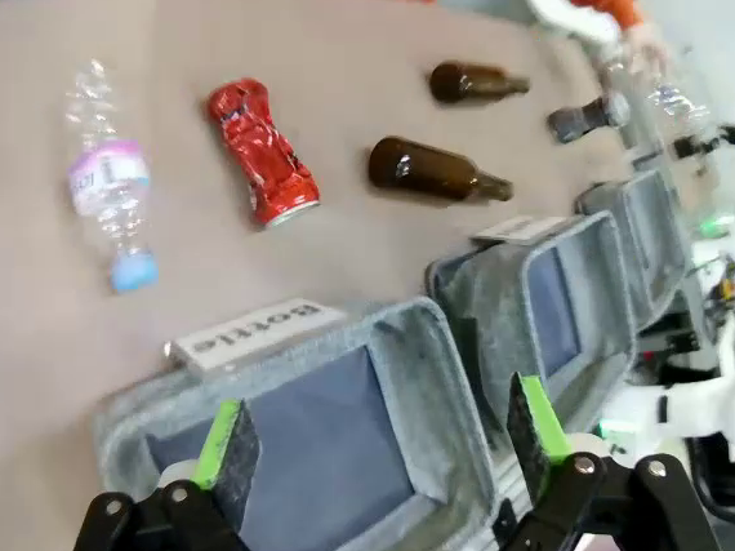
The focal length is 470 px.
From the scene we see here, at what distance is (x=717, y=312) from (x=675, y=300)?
25.8cm

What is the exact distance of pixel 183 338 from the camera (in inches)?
12.86

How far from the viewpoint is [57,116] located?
0.970 feet

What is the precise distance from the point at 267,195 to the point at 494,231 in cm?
29.0

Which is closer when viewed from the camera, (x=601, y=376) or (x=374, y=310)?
(x=374, y=310)

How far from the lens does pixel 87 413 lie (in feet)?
0.91

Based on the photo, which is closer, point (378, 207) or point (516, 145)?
point (378, 207)

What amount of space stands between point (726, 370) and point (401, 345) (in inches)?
76.57

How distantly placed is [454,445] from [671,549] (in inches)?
14.69

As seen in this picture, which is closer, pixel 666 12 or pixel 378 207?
pixel 378 207

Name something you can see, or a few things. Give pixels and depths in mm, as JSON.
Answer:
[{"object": "red can", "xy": [263, 152], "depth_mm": 358}]

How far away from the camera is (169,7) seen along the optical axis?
369 mm

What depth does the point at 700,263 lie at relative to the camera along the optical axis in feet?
5.12

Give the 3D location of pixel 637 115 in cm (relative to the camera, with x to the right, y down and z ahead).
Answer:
(102.0, -60.4, 149.1)

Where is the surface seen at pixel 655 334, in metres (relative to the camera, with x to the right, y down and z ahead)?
(1.301, 0.267, 1.824)

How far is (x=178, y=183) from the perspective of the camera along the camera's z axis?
1.149 feet

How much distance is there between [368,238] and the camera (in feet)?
1.48

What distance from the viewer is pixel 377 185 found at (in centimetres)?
45.9
